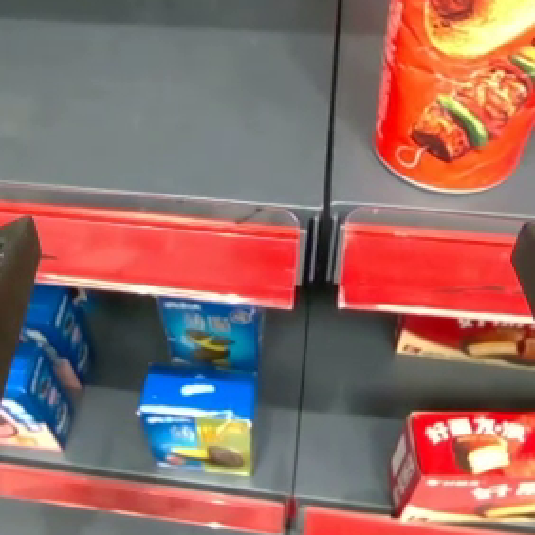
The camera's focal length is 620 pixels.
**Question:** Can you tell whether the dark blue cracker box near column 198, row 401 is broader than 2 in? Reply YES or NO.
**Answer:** YES

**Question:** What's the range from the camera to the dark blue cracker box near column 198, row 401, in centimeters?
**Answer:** 49.8 cm

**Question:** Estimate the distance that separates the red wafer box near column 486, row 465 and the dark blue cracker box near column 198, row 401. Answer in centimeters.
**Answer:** 23.3 cm

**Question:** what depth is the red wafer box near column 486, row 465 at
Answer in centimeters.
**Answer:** 48.6 cm

